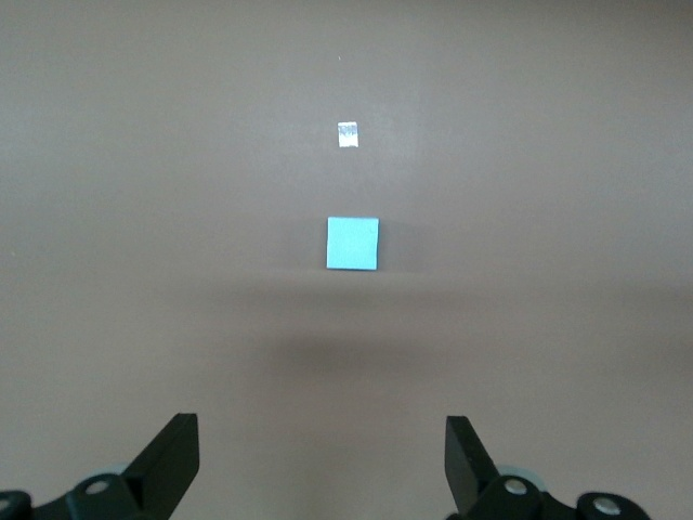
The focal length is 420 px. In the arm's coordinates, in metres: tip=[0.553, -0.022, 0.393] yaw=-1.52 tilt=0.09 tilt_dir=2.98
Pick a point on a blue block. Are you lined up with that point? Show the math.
Blue block: at (352, 235)
Where the gripper would land: (346, 266)
Offset right in the image ≈ 0.008 m
Offset up in the image ≈ 0.037 m
Image right, in the arm's axes = (cos(yaw), sin(yaw)) = (cos(-1.52), sin(-1.52)) = (0.051, -0.999)
Image up, in the arm's axes = (-sin(yaw), cos(yaw)) = (0.999, 0.051)
Move = offset right * image right + offset up * image up = 0.008 * (0.051, -0.999) + 0.037 * (0.999, 0.051) = (0.037, -0.006) m
Goal = tip + move = (0.553, -0.022) + (0.037, -0.006) = (0.590, -0.028) m
Length of the move = sqrt(0.037^2 + (-0.006)^2) = 0.037 m
Lined up (within 0.02 m)? 0.037 >= 0.02, so no
